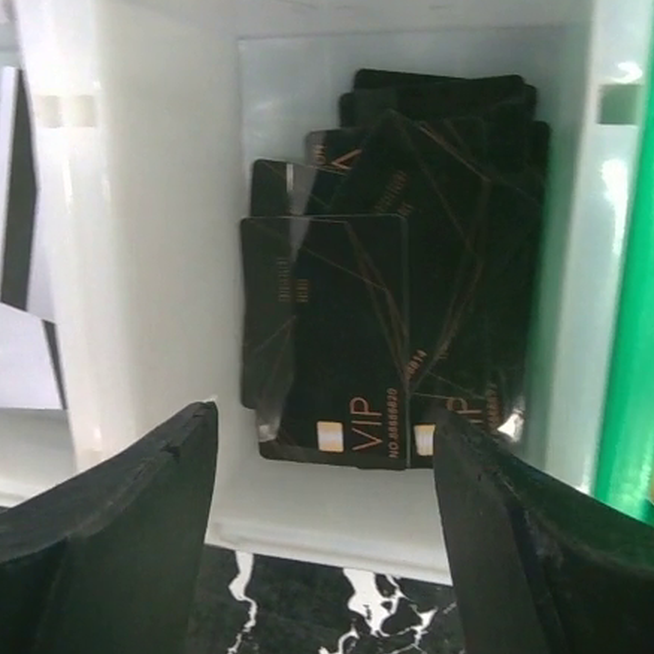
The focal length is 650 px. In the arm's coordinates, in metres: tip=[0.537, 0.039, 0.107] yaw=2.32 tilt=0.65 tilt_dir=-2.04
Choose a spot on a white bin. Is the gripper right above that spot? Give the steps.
White bin: at (159, 279)
Spot straight below the gripper: (374, 348)
Gap right in the picture ≈ -0.050 m
Gap up in the picture ≈ 0.027 m
Picture right, in the arm's axes = (cos(yaw), sin(yaw)) = (cos(2.32), sin(2.32)) = (-0.681, 0.732)
Picture up, in the arm's axes = (-sin(yaw), cos(yaw)) = (-0.732, -0.681)
Move = gap right × picture right + gap up × picture up = -0.050 × (-0.681, 0.732) + 0.027 × (-0.732, -0.681) = (0.014, -0.055) m
New position = tip + move = (0.537, 0.039) + (0.014, -0.055) = (0.551, -0.016) m
Length of the move = √(0.014² + (-0.055)²) = 0.057 m
Lined up (within 0.02 m)? 0.057 ≥ 0.02, so no
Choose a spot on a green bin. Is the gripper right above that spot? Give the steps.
Green bin: at (651, 279)
Spot straight below the gripper: (374, 348)
Gap right in the picture ≈ 0.065 m
Gap up in the picture ≈ 0.036 m
Picture right, in the arm's axes = (cos(yaw), sin(yaw)) = (cos(2.32), sin(2.32)) = (-0.681, 0.732)
Picture up, in the arm's axes = (-sin(yaw), cos(yaw)) = (-0.732, -0.681)
Move = gap right × picture right + gap up × picture up = 0.065 × (-0.681, 0.732) + 0.036 × (-0.732, -0.681) = (-0.071, 0.023) m
New position = tip + move = (0.537, 0.039) + (-0.071, 0.023) = (0.466, 0.062) m
Length of the move = √((-0.071)² + 0.023²) = 0.075 m
Lined up (within 0.02 m)? 0.075 ≥ 0.02, so no
